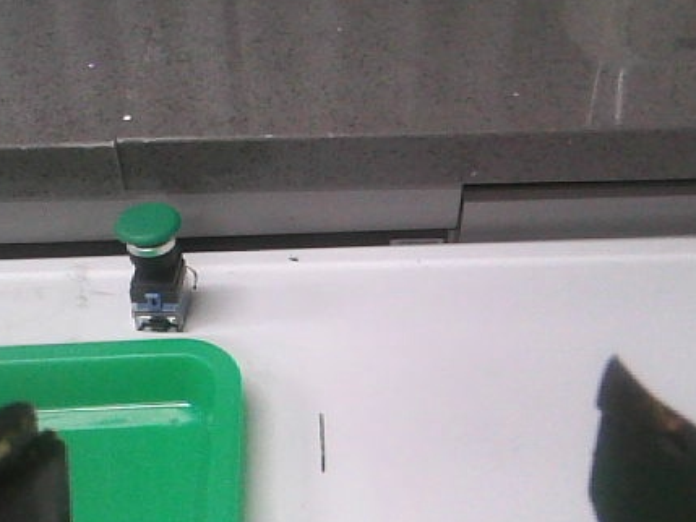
[request] Side of the green tray near (146, 412) with respect to the end effector: left or right?
[reply] Hmm, left.
[request] How far ahead, along the approach direction, is the green tray near (146, 412) from the gripper fingers?
[reply] 11.3 inches ahead.
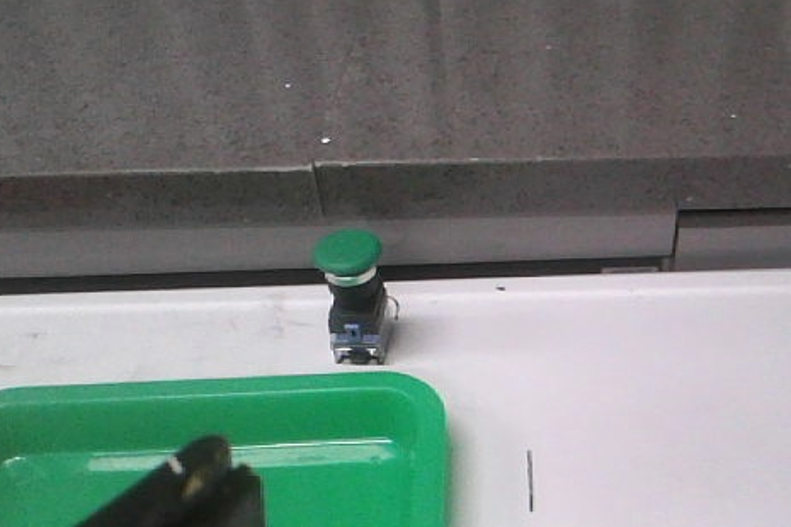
[request] Side of the green tray near (346, 449) with respect to the end effector: left or right?
[reply] Hmm, left.
[request] How far ahead, along the approach direction, is the green tray near (346, 449) from the gripper fingers?
[reply] 11.3 inches ahead.
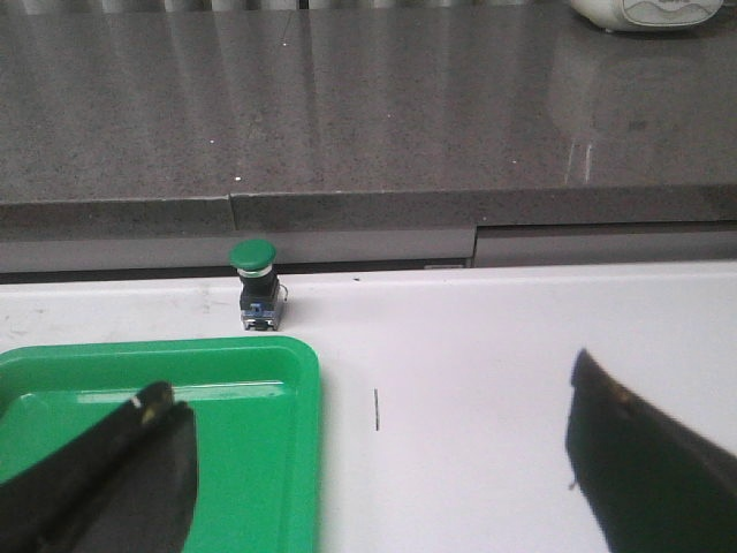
[request] Side of the green tray near (251, 388) with respect to the end effector: left or right?
[reply] Hmm, left.
[request] How far ahead, along the approach direction, is the green tray near (251, 388) from the gripper fingers?
[reply] 11.3 inches ahead.
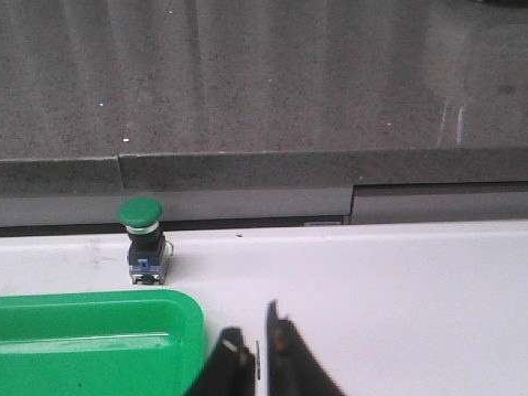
[request] Side of the green tray near (28, 392) with respect to the end effector: left or right?
[reply] Hmm, left.
[request] How far ahead, along the approach direction, is the green tray near (28, 392) from the gripper fingers?
[reply] 9.4 inches ahead.
